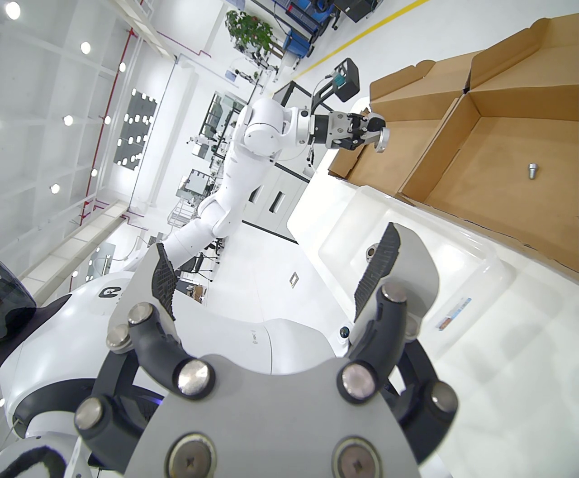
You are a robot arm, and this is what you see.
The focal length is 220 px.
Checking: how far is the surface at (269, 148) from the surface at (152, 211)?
6.47 metres
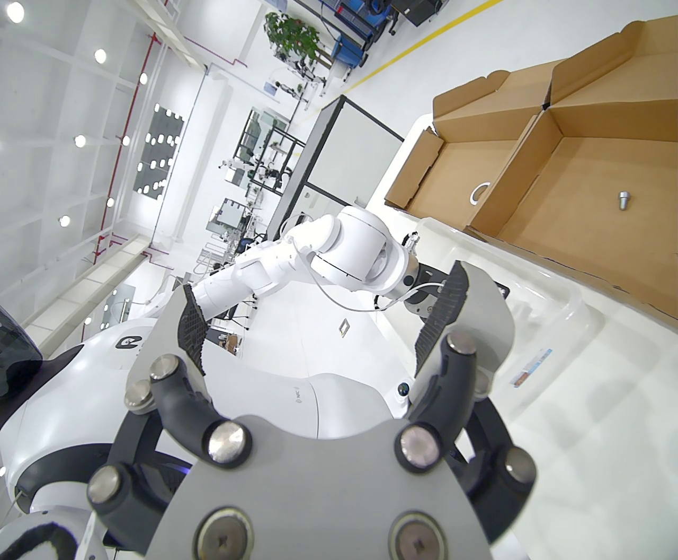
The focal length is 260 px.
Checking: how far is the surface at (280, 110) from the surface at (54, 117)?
3.61 metres
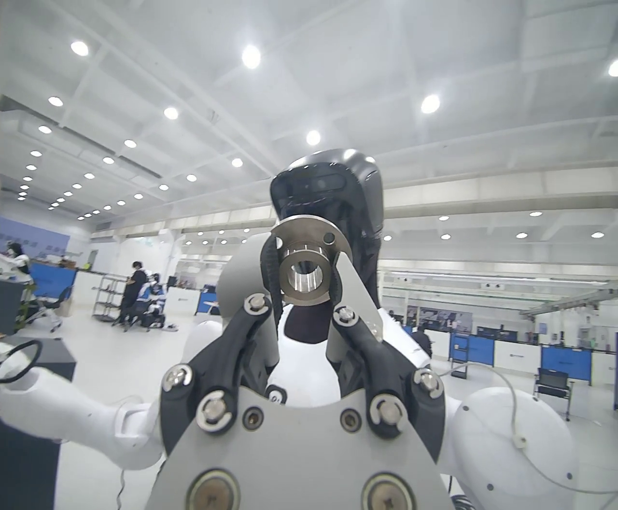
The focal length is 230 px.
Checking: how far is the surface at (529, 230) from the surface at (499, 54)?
5.10 metres
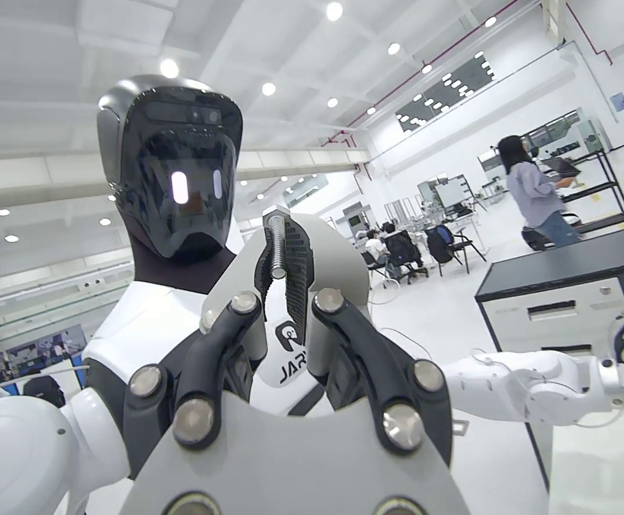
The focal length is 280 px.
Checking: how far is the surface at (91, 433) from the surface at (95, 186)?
4.61 metres
